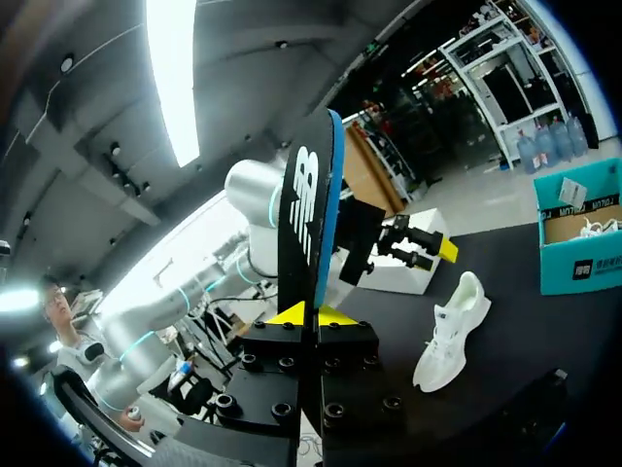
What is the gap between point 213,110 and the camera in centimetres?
279.5

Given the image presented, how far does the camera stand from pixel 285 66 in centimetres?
280.6

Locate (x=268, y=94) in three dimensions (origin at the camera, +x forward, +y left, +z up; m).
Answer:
(3.451, 0.886, 2.712)

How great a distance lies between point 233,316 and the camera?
404.9cm

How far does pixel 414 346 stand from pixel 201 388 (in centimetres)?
223.8

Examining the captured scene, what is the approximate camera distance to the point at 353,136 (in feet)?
10.84

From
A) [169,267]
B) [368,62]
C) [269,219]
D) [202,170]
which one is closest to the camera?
[269,219]

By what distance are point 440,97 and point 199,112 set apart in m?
4.67

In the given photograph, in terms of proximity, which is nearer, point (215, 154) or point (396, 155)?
point (396, 155)

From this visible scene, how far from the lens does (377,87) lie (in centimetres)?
390.5

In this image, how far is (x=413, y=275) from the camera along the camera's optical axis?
56.8cm

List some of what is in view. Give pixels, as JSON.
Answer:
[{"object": "insole", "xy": [306, 219]}]

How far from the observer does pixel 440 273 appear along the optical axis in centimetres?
59.9

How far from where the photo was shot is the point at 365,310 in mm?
730

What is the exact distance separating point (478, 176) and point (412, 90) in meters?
2.64

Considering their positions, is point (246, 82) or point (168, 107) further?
point (246, 82)

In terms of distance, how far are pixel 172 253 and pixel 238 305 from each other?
7.188ft

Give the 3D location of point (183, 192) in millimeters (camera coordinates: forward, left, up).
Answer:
(4300, 3187, 919)
